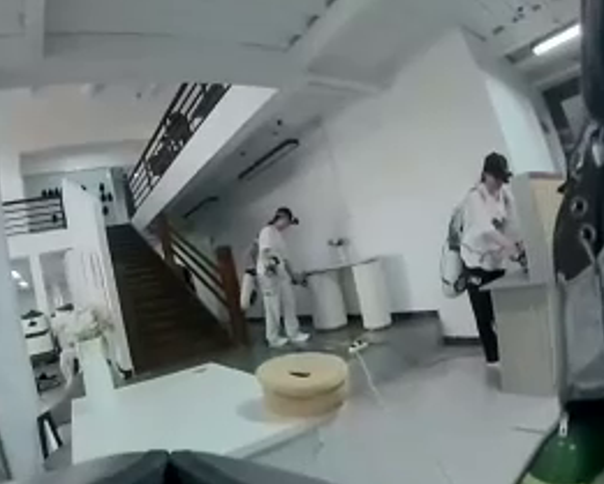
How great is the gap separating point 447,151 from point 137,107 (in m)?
7.649

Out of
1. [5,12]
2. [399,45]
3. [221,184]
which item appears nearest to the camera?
[5,12]

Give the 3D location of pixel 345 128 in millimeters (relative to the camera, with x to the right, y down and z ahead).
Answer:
(550, -1325, 4244)

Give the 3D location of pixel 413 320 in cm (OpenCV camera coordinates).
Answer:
(117.7, 78.9, 372.9)

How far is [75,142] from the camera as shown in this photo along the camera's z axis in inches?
272.16

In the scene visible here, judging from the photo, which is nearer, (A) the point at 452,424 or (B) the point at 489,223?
(A) the point at 452,424

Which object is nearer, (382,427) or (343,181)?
(382,427)

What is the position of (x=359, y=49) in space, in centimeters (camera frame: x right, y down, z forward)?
(61.9, -177.5, 324.2)

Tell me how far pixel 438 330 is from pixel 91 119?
27.325 feet

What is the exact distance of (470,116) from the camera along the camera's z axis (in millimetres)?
3219

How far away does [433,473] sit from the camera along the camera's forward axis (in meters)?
1.542

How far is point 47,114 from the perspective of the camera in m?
6.529

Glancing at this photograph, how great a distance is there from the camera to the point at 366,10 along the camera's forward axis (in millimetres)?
2430

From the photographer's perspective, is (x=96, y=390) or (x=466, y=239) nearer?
(x=96, y=390)

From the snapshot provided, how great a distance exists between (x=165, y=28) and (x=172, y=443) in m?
2.549

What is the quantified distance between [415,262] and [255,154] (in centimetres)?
270.1

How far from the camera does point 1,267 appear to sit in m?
1.262

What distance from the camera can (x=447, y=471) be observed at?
60.58 inches

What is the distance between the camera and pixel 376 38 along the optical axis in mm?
3112

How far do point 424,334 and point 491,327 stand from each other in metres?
0.770

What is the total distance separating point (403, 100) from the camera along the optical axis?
3658mm

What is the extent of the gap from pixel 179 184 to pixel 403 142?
3.129 metres

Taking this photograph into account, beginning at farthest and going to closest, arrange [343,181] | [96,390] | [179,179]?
[179,179] → [343,181] → [96,390]
